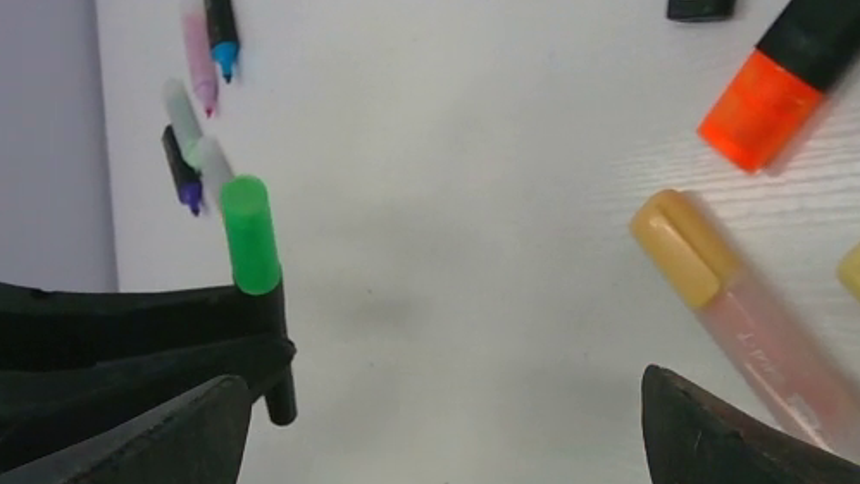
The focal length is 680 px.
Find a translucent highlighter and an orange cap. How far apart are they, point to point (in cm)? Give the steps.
Translucent highlighter: pixel (817, 405), depth ≈ 20.9 cm
Orange cap: pixel (767, 102), depth ≈ 21.0 cm
Gap in the image plane ≈ 9.5 cm
Depth gap = 21.0 - 20.9 = 0.1 cm
Distance = √(gap in the image plane² + depth gap²) = √(9.5² + 0.1²) = 9.5 cm
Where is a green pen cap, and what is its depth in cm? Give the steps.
Position in the image: (250, 236)
Opposite edges: (239, 176), (261, 294)
Size in the image = √((261 - 239)² + (294 - 176)²) = 120 px
Real size ≈ 4.0 cm
Distance from the camera = focal length × real size / size in the image = 680 × 4.0 / 120 = 22.7 cm
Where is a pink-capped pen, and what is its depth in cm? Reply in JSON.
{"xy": [193, 16], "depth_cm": 53.5}
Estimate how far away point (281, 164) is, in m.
0.469
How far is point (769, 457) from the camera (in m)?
0.092
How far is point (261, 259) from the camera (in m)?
0.227
